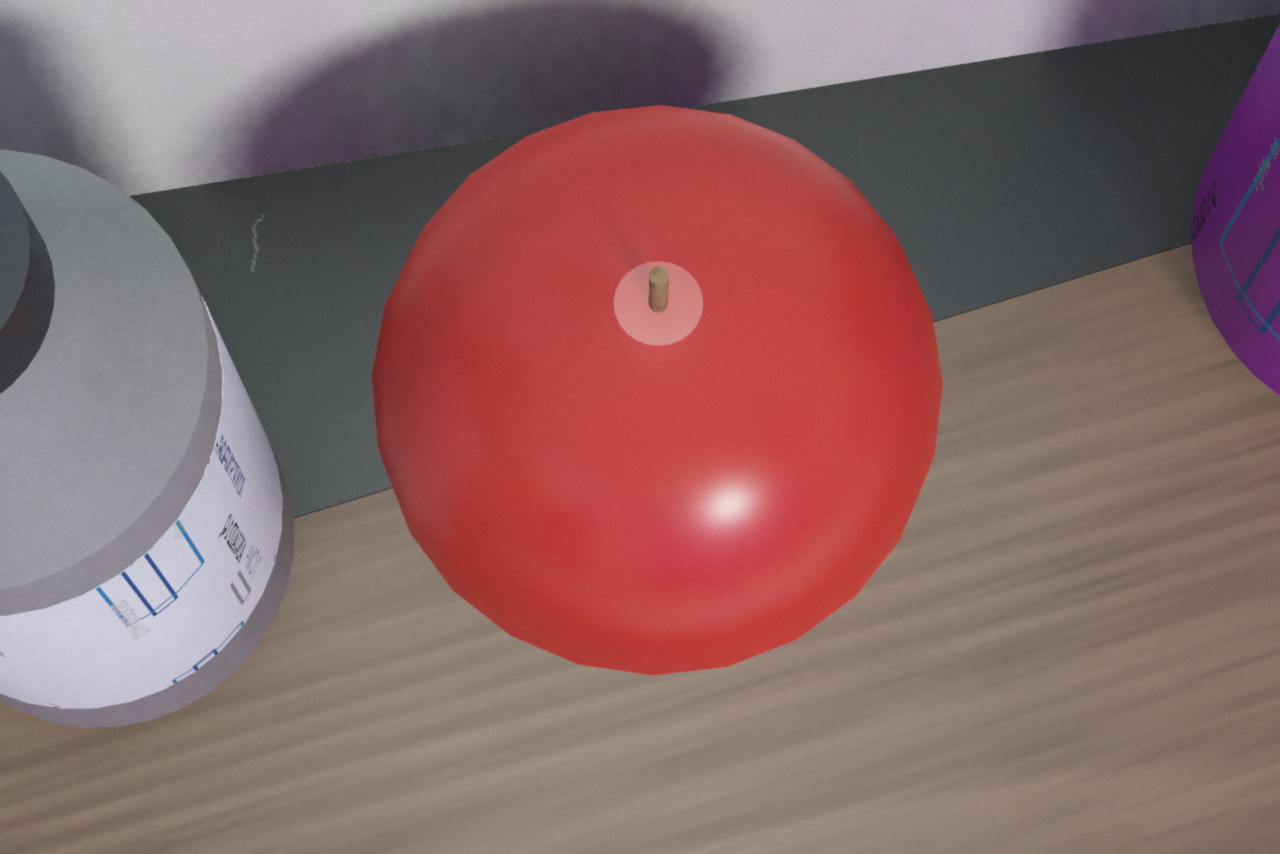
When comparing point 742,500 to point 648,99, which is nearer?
point 742,500

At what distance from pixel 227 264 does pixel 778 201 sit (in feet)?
0.356

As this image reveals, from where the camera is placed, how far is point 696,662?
1.200 ft

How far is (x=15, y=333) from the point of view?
293 mm

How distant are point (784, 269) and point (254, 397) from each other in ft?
0.346

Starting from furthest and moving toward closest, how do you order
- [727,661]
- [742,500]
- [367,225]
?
[367,225], [727,661], [742,500]

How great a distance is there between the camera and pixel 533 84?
1.350 feet

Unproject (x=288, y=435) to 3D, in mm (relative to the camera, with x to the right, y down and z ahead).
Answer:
(-54, 1, 414)

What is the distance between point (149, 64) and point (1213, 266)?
0.524ft

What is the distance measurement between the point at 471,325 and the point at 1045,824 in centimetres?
11.9

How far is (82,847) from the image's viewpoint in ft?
1.299

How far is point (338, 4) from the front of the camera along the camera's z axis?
0.375 metres

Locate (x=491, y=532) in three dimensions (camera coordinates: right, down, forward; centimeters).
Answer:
(-1.9, 1.4, 35.1)

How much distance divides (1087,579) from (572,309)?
0.107 m

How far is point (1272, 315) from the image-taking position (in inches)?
15.38

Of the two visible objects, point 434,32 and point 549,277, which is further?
point 434,32

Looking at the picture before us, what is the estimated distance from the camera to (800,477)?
345 millimetres

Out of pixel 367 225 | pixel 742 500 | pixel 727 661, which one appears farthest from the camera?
pixel 367 225

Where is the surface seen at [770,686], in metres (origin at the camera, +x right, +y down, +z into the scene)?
(0.020, 0.039, 0.403)

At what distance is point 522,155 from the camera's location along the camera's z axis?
363mm

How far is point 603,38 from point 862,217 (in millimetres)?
61

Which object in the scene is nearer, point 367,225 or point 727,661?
point 727,661

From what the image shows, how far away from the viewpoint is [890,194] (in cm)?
42.5
